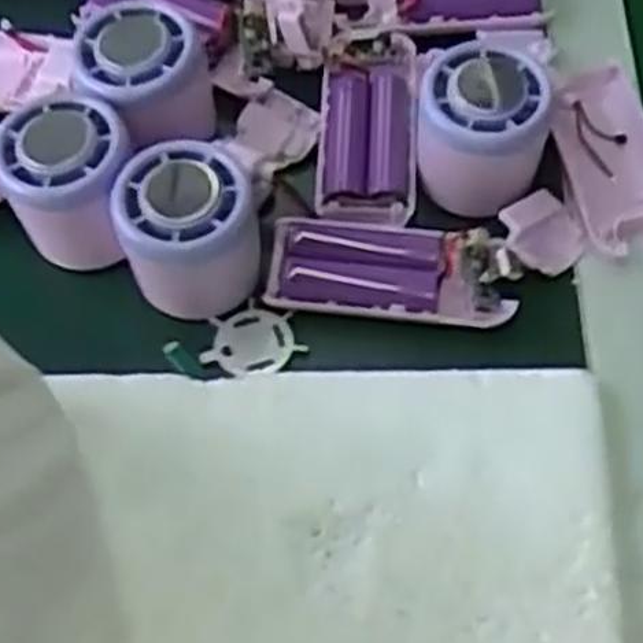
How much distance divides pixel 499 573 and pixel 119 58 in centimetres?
26.1

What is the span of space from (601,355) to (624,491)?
5.9cm

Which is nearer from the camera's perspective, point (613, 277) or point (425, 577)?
point (425, 577)

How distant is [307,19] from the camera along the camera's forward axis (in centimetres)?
47.8

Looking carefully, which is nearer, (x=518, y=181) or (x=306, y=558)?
(x=306, y=558)

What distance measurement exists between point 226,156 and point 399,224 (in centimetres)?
8.3

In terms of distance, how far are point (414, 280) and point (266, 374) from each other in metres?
0.074

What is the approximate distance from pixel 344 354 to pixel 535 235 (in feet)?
0.326

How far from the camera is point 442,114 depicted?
1.409 ft

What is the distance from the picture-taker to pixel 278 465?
39.5 cm

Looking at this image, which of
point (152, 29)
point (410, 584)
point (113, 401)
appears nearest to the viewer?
point (410, 584)

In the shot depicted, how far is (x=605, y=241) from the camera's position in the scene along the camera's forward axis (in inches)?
17.81

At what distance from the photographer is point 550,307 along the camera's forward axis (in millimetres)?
439

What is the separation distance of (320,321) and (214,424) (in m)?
0.066

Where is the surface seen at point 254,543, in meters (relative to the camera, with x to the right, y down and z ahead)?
(-0.025, 0.083, 0.378)

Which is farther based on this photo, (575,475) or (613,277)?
(613,277)

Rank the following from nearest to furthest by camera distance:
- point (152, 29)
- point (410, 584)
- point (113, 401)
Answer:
point (410, 584)
point (113, 401)
point (152, 29)

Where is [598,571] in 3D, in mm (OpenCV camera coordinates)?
(104, 93, 374)

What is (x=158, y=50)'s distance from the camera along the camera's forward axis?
17.59 inches

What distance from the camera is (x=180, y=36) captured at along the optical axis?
0.446m

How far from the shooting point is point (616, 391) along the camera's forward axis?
1.337ft

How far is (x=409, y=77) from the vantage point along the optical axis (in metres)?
0.488

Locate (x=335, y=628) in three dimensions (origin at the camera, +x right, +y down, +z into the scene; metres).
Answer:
(0.005, 0.111, 0.364)
